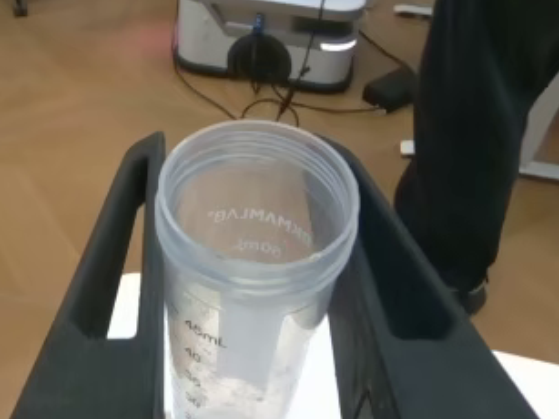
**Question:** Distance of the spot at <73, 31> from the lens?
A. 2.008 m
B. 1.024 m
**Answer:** A. 2.008 m

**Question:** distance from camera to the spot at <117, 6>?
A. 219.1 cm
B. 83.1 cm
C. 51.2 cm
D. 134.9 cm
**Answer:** A. 219.1 cm

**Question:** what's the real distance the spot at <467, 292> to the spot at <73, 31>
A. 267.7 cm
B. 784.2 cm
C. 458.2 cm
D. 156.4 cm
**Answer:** D. 156.4 cm

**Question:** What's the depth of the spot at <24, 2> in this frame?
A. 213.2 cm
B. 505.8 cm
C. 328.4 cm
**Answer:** A. 213.2 cm

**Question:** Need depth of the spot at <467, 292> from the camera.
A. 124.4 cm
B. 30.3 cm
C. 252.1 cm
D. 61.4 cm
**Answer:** A. 124.4 cm

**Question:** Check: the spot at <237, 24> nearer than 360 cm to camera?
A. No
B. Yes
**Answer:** B. Yes

